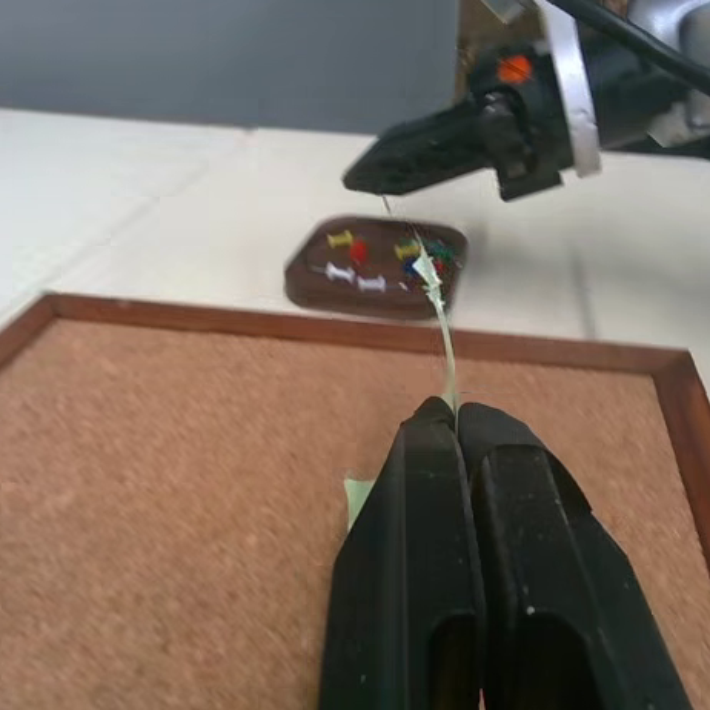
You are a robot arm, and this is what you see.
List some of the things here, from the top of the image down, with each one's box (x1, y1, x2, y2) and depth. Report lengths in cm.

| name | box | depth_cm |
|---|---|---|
| brown tray | [286, 215, 467, 320] | 30.9 |
| red push pin | [349, 240, 367, 267] | 32.4 |
| white push pin | [358, 275, 386, 292] | 29.4 |

